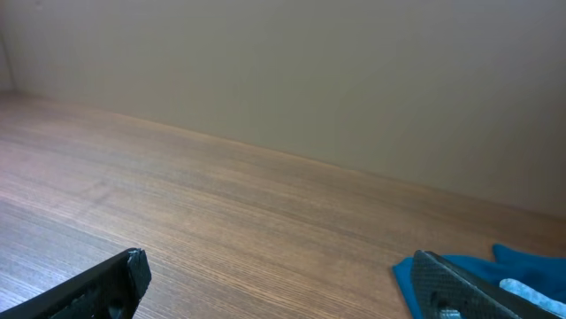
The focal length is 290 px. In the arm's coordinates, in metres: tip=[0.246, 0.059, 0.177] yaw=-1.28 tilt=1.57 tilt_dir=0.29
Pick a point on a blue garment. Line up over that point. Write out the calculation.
Blue garment: at (537, 270)
Spot straight below the gripper: below the image
Error right in the image ~ 0.358 m
Error up in the image ~ 0.208 m
Image right, in the arm's axes = (cos(yaw), sin(yaw)) = (cos(-1.28), sin(-1.28)) = (0.287, -0.958)
Image up, in the arm's axes = (-sin(yaw), cos(yaw)) = (0.958, 0.287)
Move = error right * image right + error up * image up = 0.358 * (0.287, -0.958) + 0.208 * (0.958, 0.287) = (0.302, -0.283) m
New position = tip + move = (0.246, 0.059) + (0.302, -0.283) = (0.548, -0.224) m
Length of the move = sqrt(0.302**2 + (-0.283)**2) = 0.414 m
Lined up to begin with (within 0.02 m)? 0.414 >= 0.02, so no
